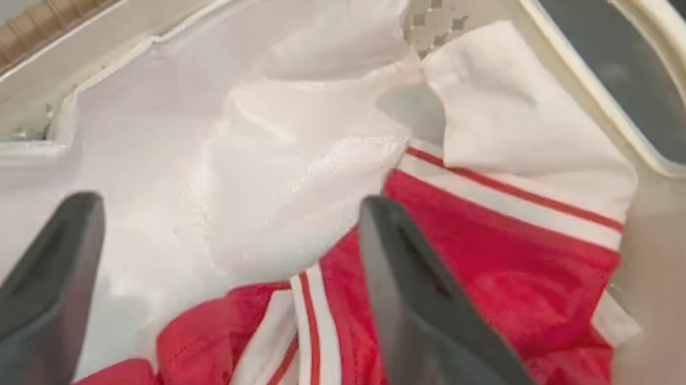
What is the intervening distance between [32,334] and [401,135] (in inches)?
9.75

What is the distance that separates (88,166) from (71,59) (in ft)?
0.186

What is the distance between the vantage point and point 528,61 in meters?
0.262

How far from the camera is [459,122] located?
0.898ft

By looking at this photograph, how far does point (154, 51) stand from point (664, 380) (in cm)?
22.0

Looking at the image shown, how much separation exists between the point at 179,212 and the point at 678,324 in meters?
0.200

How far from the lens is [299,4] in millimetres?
266

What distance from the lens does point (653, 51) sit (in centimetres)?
23.8

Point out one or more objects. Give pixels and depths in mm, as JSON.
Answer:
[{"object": "white liner", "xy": [213, 149], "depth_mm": 292}]

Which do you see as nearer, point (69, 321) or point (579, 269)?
point (69, 321)

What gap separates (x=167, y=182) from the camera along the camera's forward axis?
0.280 m

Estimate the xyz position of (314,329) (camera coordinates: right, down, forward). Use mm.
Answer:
(-11, 55, 258)

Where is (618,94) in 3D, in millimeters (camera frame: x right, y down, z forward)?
(100, -37, 255)

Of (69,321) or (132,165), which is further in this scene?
(132,165)

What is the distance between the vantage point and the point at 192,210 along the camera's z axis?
0.935 ft

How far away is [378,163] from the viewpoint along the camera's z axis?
31.0cm

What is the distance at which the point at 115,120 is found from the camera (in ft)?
0.778

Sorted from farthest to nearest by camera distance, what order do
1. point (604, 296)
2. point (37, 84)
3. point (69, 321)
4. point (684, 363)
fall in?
1. point (604, 296)
2. point (684, 363)
3. point (37, 84)
4. point (69, 321)
